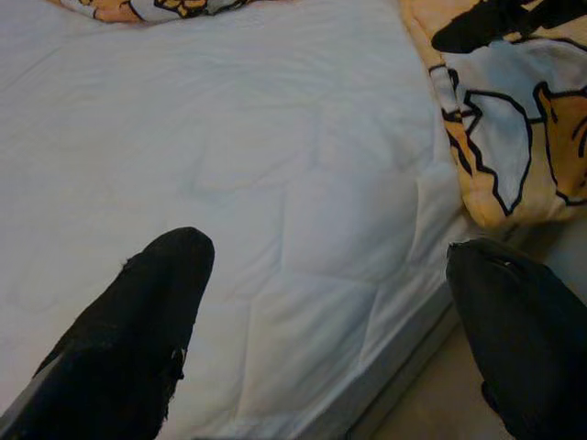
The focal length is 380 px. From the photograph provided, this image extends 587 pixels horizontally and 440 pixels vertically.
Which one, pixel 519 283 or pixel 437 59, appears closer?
pixel 519 283

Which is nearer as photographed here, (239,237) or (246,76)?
(239,237)

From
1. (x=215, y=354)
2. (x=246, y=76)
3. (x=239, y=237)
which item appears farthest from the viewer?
(x=246, y=76)

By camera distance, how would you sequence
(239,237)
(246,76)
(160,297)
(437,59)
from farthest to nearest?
(246,76)
(437,59)
(239,237)
(160,297)

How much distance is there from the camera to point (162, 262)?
0.078 metres

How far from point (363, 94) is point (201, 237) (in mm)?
333

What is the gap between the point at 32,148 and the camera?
457 millimetres

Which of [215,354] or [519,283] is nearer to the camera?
[519,283]

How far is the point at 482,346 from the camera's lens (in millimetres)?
81

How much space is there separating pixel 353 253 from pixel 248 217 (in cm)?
9.7

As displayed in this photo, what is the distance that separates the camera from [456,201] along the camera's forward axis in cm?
35.1

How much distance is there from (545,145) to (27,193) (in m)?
0.543

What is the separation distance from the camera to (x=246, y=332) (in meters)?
0.290

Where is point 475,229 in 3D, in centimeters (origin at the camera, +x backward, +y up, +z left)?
(-37.1, -0.7, -17.7)

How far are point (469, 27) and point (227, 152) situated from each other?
0.237m

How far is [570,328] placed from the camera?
0.064m

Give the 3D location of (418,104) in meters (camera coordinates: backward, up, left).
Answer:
(-0.366, 0.115, -0.120)

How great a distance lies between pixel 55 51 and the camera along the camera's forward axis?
1.943 feet

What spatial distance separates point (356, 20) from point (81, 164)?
36.5cm

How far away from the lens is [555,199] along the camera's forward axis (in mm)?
391

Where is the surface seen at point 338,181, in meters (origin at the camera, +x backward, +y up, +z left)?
(-0.339, 0.037, -0.038)

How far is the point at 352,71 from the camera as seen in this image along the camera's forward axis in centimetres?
40.9

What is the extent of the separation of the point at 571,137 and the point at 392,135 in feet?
0.643
